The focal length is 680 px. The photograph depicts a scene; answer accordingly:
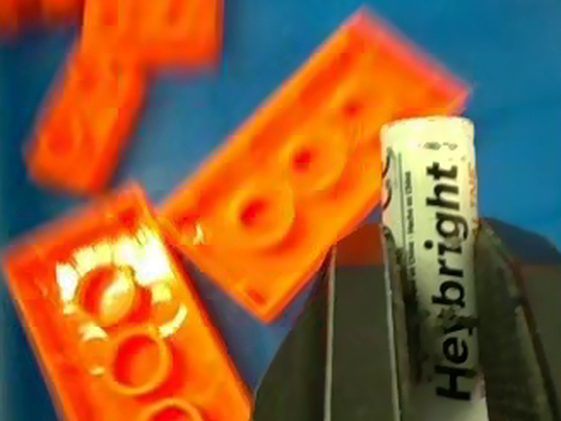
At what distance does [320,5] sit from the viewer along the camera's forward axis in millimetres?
177

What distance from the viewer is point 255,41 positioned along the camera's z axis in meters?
0.174

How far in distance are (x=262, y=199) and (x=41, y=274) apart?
5.2 cm

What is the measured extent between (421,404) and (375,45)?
0.331 ft

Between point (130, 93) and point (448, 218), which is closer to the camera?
point (448, 218)

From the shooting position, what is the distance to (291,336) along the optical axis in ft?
0.250

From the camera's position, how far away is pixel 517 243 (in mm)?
84

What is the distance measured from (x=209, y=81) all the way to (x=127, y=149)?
27mm

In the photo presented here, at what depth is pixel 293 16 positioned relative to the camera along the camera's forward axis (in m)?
0.176

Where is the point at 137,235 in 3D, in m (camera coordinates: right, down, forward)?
(-0.032, 0.005, 0.154)

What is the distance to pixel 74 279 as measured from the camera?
0.152 metres

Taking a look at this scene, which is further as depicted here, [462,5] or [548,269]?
[462,5]

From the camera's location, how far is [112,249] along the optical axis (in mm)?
154

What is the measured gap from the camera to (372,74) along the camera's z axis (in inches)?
6.44

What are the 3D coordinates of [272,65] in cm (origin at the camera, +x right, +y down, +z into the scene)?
(-0.2, -3.7, 17.1)

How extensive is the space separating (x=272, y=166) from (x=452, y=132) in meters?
0.065

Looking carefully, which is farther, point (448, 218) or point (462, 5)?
point (462, 5)
